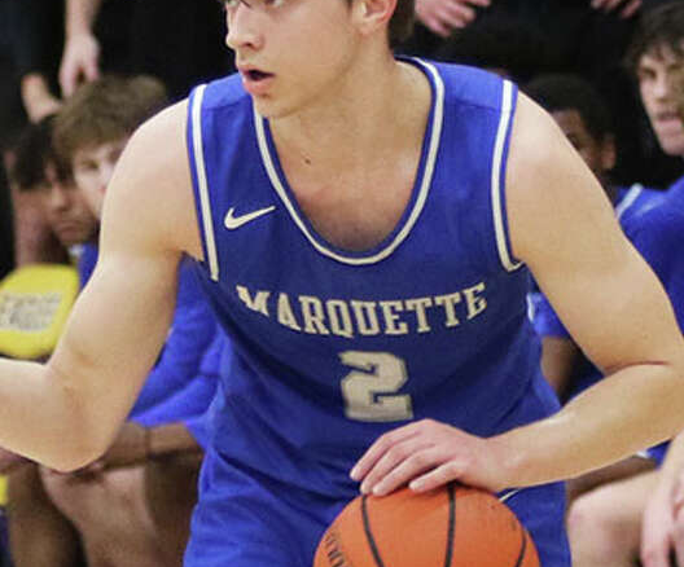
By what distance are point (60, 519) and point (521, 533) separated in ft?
25.2

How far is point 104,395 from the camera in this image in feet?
20.9

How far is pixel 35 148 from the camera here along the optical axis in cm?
1395

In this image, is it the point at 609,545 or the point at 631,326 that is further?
the point at 609,545

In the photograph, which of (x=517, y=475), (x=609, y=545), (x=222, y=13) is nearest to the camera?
(x=517, y=475)

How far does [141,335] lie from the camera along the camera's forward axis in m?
6.35

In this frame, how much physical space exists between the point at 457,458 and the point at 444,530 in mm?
105

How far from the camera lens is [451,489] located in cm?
608

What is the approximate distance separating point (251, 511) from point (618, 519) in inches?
198

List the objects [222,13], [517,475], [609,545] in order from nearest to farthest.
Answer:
[517,475], [609,545], [222,13]

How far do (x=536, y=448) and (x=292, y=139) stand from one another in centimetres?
48

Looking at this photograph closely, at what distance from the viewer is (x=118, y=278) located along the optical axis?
249 inches

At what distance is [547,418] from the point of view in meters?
6.43

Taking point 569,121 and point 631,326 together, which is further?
point 569,121

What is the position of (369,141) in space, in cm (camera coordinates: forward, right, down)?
(615, 3, -17)

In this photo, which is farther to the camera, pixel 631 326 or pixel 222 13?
pixel 222 13

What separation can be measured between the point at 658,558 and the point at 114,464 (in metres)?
2.03

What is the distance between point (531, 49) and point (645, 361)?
21.7ft

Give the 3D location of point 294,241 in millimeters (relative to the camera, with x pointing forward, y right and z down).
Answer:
(6196, -56, -50)

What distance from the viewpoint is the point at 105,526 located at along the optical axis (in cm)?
1298

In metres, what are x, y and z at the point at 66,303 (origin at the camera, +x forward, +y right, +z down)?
(14.50, -0.77, 0.06)

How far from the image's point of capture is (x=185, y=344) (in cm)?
1310

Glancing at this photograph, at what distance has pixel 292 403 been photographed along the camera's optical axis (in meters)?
6.52
